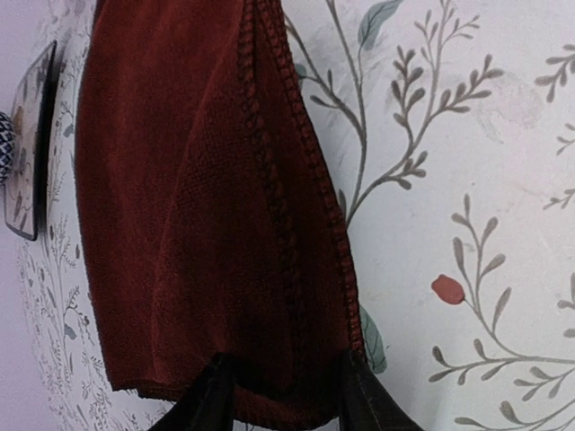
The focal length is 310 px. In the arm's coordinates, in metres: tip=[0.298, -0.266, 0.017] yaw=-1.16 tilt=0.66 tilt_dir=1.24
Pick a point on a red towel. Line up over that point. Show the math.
Red towel: at (216, 244)
Spot straight below the gripper: (285, 365)
Offset right in the picture ≈ -0.020 m
Offset up in the picture ≈ 0.041 m
Picture right, in the arm's axes = (cos(yaw), sin(yaw)) = (cos(-1.16), sin(-1.16)) = (0.399, -0.917)
Picture up, in the arm's axes = (-sin(yaw), cos(yaw)) = (0.917, 0.399)
Move = offset right × picture right + offset up × picture up = -0.020 × (0.399, -0.917) + 0.041 × (0.917, 0.399) = (0.030, 0.035) m
New position = tip + move = (0.298, -0.266) + (0.030, 0.035) = (0.328, -0.231) m
Distance to move = √(0.030² + 0.035²) = 0.046 m
Lined up to begin with (within 0.02 m)? 0.046 ≥ 0.02, so no
